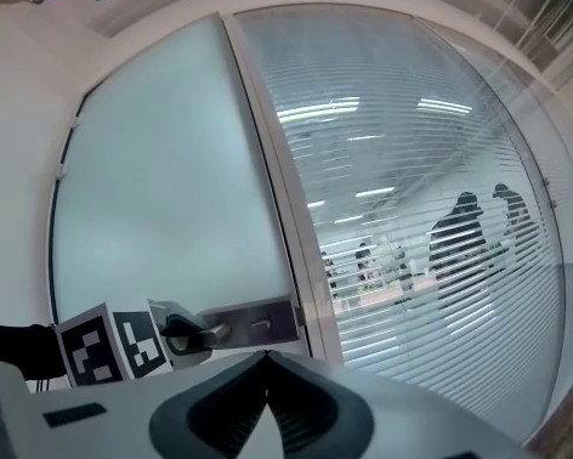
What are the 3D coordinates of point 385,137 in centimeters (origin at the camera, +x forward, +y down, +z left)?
(42.0, -23.2, -24.5)

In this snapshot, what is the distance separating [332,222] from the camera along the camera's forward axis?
1.200ft

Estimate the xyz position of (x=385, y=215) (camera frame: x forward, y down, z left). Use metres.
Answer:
(0.369, -0.034, -0.208)

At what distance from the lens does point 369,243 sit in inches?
13.94

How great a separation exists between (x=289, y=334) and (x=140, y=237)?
1.368 ft

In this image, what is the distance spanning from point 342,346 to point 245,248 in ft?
0.905

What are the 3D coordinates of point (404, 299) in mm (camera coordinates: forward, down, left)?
(324, 133, -244)

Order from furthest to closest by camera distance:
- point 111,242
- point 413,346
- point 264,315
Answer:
point 111,242
point 413,346
point 264,315

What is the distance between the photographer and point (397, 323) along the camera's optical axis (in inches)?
12.25

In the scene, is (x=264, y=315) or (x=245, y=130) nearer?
(x=264, y=315)

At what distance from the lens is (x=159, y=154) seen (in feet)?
1.427

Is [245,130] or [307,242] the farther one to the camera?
[245,130]

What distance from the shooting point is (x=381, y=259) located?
345 millimetres

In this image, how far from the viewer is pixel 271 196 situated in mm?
391

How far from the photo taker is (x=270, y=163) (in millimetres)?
392

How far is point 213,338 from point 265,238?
213 mm

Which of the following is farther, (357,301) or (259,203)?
(259,203)

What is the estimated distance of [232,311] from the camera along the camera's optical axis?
256 millimetres

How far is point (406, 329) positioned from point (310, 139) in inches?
18.26

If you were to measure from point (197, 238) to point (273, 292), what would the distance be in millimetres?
203

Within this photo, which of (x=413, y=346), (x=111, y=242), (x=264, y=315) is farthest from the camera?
(x=111, y=242)

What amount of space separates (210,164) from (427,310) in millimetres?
591

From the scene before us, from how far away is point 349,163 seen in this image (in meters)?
0.400
